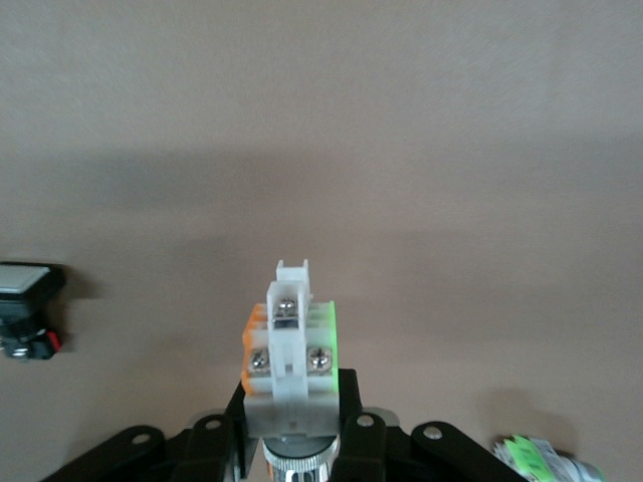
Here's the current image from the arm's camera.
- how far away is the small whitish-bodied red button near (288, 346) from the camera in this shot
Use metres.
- 0.117 m
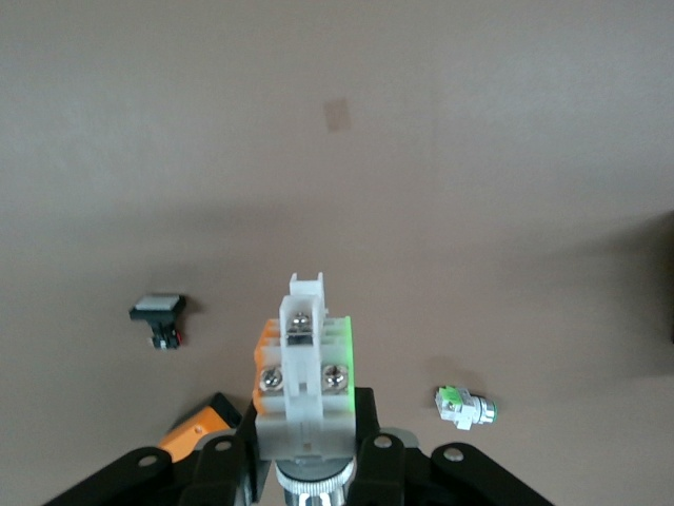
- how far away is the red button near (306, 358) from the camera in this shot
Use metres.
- 0.119 m
